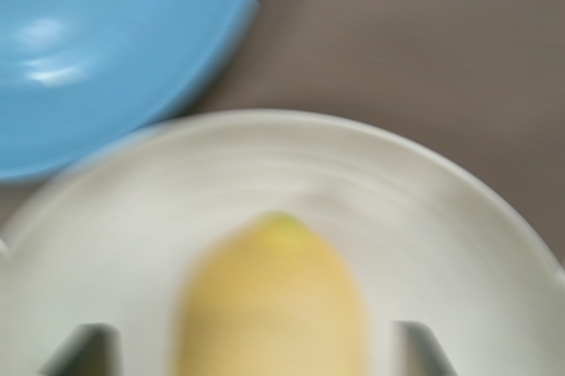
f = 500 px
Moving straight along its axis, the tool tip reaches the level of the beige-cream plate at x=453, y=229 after 0.8 cm.
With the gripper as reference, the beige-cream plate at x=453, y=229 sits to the right.
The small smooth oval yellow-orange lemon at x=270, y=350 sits 3.2 cm from the gripper's fingertips.
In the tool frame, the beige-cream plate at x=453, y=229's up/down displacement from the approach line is 3.3 cm up.
